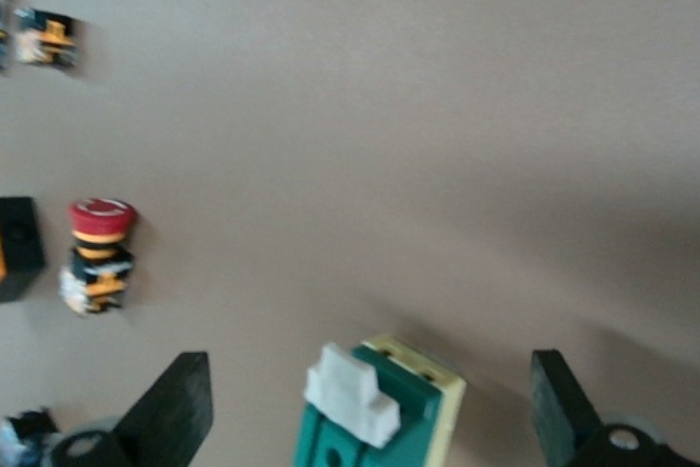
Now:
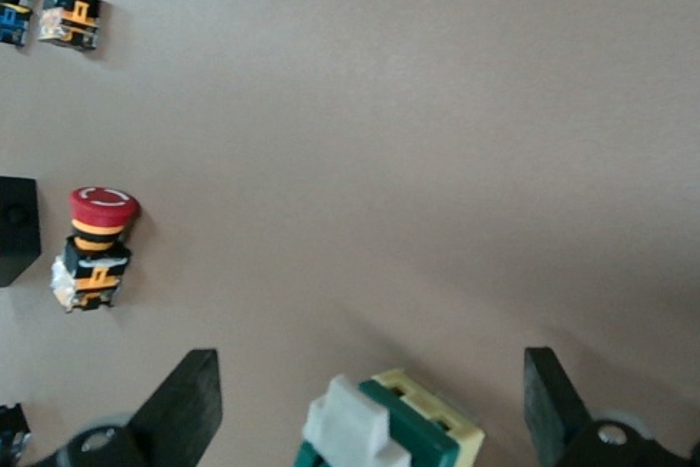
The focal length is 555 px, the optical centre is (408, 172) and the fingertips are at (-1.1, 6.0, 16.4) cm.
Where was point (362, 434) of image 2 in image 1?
[354, 390]
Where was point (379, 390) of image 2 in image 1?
[370, 353]
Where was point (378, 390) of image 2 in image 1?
[369, 354]
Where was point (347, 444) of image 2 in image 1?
[343, 400]
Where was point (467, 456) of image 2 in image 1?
[451, 401]
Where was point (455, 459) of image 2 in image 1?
[439, 404]
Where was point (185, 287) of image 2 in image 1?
[188, 283]
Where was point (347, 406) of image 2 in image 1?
[340, 368]
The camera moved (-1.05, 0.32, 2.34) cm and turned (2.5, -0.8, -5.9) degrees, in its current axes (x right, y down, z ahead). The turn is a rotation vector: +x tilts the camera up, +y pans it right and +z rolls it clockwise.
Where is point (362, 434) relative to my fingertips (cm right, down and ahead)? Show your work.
Same point in image 1: (354, 390)
Lens distortion: small
Corrected for the turn = (354, 390) rotated by (-2.5, 0.8, 5.9) degrees = (337, 412)
Shift in x = 337 - 362 = -25 px
Pixels from centre = 337 - 408 = -71 px
Depth = (focal length · move right - pixels from centre · move ahead) / shift = (555 · (-1.05) - (-71) · 2.34) / (-25) = (-582.75 - (-166.14)) / (-25) = -416.61 / (-25) = 16.7 cm
Right of the camera = (x - centre x) · depth / focal length = (362 - 408) · 16.7 / 555 = -1.4 cm
Down from the camera = (y - centre y) · depth / focal length = (434 - 172) · 16.7 / 555 = 7.9 cm
Offset = (right, down, depth) - fingertips = (-1.4, 7.9, 16.7) - (-1.1, 6.0, 16.4) = (-0.3, 1.9, 0.3) cm
Between the fingers? no
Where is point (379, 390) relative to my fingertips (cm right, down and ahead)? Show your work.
Same point in image 1: (370, 353)
Lens distortion: small
Corrected for the turn = (370, 353) rotated by (-2.5, 0.8, 5.9) degrees = (357, 375)
Shift in x = 357 - 379 = -22 px
Pixels from centre = 357 - 408 = -51 px
Depth = (focal length · move right - pixels from centre · move ahead) / shift = (555 · (-1.05) - (-51) · 2.34) / (-22) = (-582.75 - (-119.34)) / (-22) = -463.41 / (-22) = 21.1 cm
Right of the camera = (x - centre x) · depth / focal length = (379 - 408) · 21.1 / 555 = -1.1 cm
Down from the camera = (y - centre y) · depth / focal length = (390 - 172) · 21.1 / 555 = 8.3 cm
Offset = (right, down, depth) - fingertips = (-1.1, 8.3, 21.1) - (-1.1, 6.0, 16.4) = (0.0, 2.3, 4.7) cm
Between the fingers? no
